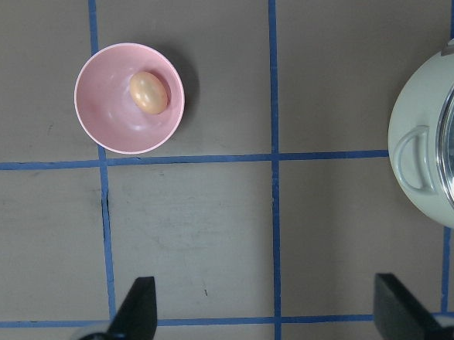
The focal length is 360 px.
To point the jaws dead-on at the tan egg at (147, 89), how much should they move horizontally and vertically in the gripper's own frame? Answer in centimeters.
12.5 centimeters left, 10.8 centimeters up
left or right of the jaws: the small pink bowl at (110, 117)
left
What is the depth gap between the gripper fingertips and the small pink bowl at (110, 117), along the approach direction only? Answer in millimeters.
328 millimeters
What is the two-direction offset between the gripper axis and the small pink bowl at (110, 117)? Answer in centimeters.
17.9 centimeters left, 7.2 centimeters up
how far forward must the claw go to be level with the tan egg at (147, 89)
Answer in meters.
0.307 meters
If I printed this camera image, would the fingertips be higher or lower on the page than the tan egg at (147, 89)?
lower
